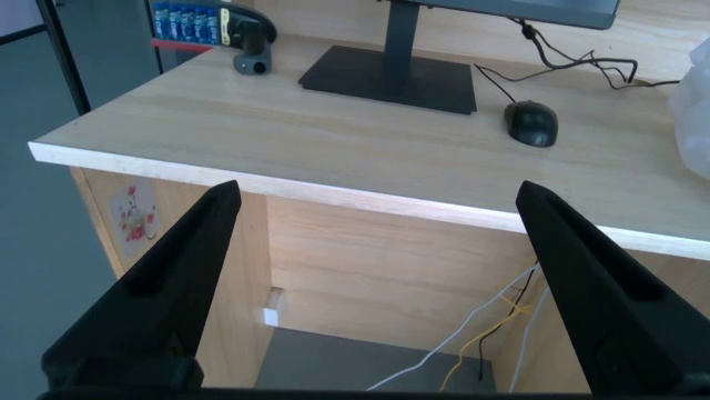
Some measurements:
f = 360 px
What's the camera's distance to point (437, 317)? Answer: 1010 millimetres
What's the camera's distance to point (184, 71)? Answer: 438 millimetres
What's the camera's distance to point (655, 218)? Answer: 286 millimetres
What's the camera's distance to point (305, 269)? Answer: 955 millimetres
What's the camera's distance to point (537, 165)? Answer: 337 millimetres
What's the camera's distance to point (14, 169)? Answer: 1538 millimetres
